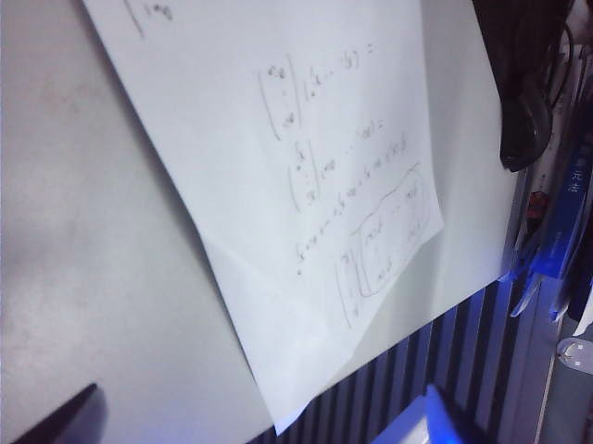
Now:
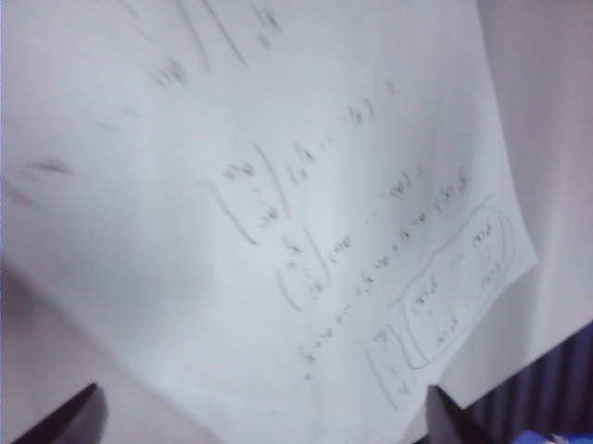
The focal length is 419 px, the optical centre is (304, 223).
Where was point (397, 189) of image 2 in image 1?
[366, 132]
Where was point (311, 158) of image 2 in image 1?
[319, 84]
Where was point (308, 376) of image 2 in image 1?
[299, 273]
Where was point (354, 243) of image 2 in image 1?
[336, 168]
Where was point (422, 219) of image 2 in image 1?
[378, 165]
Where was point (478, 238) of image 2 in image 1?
[409, 195]
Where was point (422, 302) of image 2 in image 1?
[372, 237]
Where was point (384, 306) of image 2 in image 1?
[349, 231]
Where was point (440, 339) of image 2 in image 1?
[380, 276]
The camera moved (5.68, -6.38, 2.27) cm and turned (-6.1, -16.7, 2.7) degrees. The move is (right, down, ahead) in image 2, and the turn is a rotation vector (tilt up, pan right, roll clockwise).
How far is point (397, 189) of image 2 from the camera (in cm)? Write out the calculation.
Match in image 1: (366, 132)
Lens distortion: small
Without the rotation = (366, 132) rotated by (6.1, 16.7, -2.7) degrees = (499, 66)
Shift in y = 66 - 189 = -123 px
Pixels from centre = 66 - 223 = -157 px
Depth = (focal length * move down - pixels from centre * move ahead) / shift = (419 * (-6.38) - (-157) * 2.27) / (-123) = (-2673.22 - (-356.39)) / (-123) = -2316.83 / (-123) = 18.8 cm
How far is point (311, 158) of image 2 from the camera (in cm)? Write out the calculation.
Match in image 1: (319, 84)
Lens distortion: small
Without the rotation = (319, 84) rotated by (6.1, 16.7, -2.7) degrees = (441, 19)
Shift in y = 19 - 158 = -139 px
Pixels from centre = 19 - 223 = -204 px
Depth = (focal length * move down - pixels from centre * move ahead) / shift = (419 * (-6.38) - (-204) * 2.27) / (-139) = (-2673.22 - (-463.08)) / (-139) = -2210.14 / (-139) = 15.9 cm
